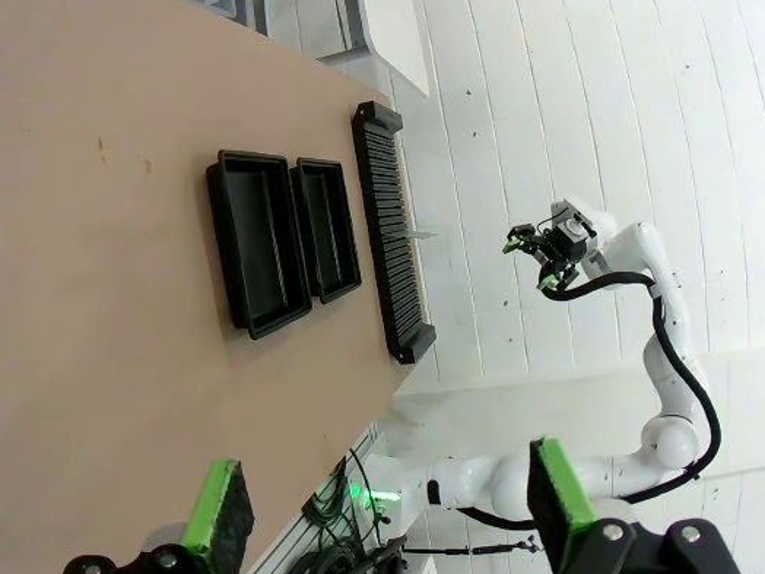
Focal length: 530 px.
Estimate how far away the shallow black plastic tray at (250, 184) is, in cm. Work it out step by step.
Real size ≈ 19.0 cm
Opposite edges: (243, 153), (274, 330)
Size in pixels = √((274 - 243)² + (330 - 153)²) = 180 px
Distance = focal length · real size / size in pixels = 530 · 19.0 / 180 = 55.9 cm
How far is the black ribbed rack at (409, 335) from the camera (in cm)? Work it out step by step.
Real size ≈ 47.7 cm
Opposite edges: (373, 102), (414, 362)
Size in pixels = √((414 - 373)² + (362 - 102)²) = 263 px
Distance = focal length · real size / size in pixels = 530 · 47.7 / 263 = 96.1 cm
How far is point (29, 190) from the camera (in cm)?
29.4
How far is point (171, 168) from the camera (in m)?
0.445
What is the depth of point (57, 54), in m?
0.311
